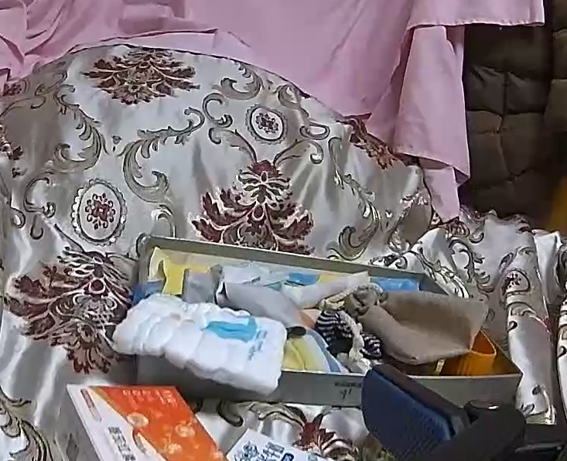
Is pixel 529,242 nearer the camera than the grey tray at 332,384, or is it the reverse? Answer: When pixel 529,242 and the grey tray at 332,384 are compared by distance to the camera, the closer is the grey tray at 332,384.
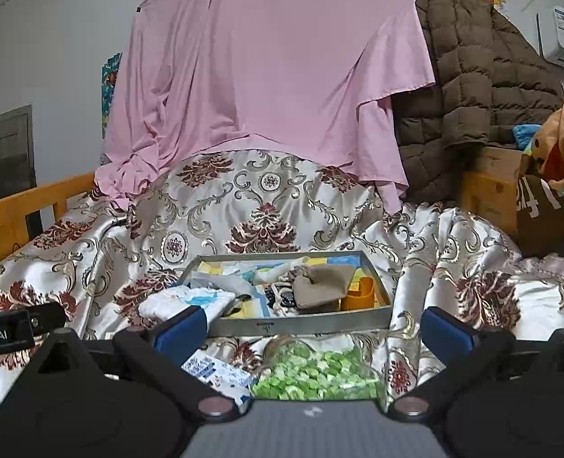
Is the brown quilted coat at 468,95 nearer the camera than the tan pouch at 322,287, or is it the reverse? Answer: When the brown quilted coat at 468,95 and the tan pouch at 322,287 are compared by distance to the camera, the closer is the tan pouch.
